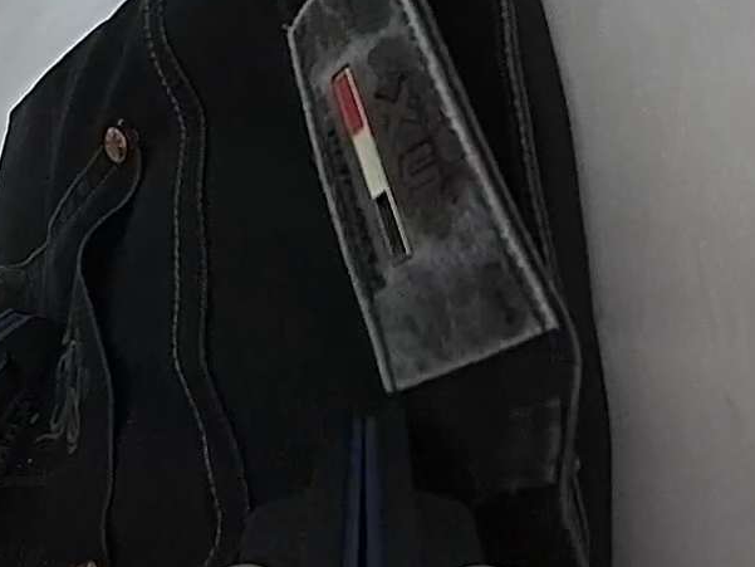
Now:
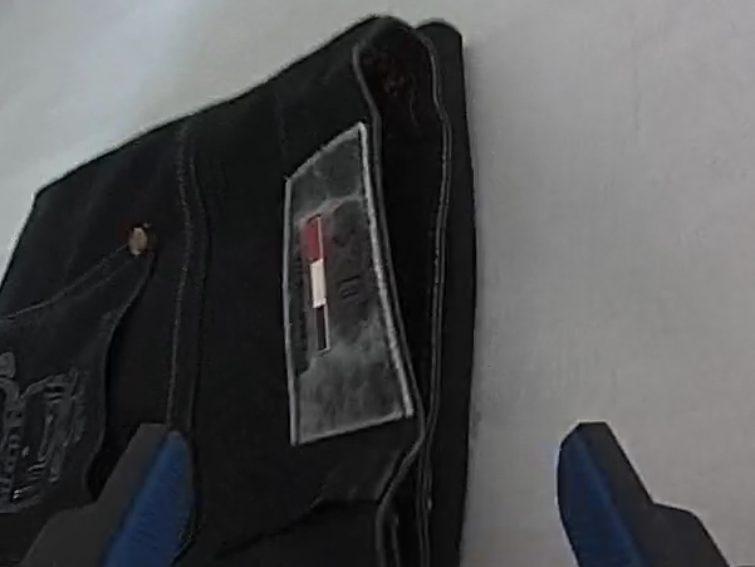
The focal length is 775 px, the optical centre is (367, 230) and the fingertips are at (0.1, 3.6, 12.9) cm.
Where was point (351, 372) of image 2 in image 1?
[451, 282]
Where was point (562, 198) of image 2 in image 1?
out of view
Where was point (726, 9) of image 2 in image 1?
out of view
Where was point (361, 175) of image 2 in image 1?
out of view
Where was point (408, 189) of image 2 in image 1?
[459, 18]
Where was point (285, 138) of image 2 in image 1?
out of view
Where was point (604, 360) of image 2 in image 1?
out of view
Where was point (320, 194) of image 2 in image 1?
[341, 36]
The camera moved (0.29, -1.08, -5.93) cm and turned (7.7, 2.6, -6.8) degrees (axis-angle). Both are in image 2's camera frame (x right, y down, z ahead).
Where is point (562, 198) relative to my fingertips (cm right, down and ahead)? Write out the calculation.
Match in image 1: out of view, so can't triangulate
Estimated depth ≈ 19.8 cm
Right of the camera = (x − centre x) × depth / focal length = (562 − 367) × 19.8 / 775 = 5.0 cm
Down from the camera = (y − centre y) × depth / focal length = (198 − 230) × 19.8 / 775 = -0.8 cm
Offset = (right, down, depth) − fingertips = (5.0, -0.8, 19.8) − (0.1, 3.6, 12.9) = (4.9, -4.4, 6.9) cm
Would the fingertips close on that exact spot? no
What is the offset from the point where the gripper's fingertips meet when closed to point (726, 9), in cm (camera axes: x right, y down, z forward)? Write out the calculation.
Match in image 1: out of view, so can't triangulate
Estimated depth ≈ 19.0 cm
Right of the camera ≈ 9.9 cm
Down from the camera ≈ -6.1 cm
Offset = (right, down, depth) − fingertips = (9.9, -6.1, 19.0) − (0.1, 3.6, 12.9) = (9.8, -9.7, 6.1) cm
Would the fingertips close on that exact spot? no
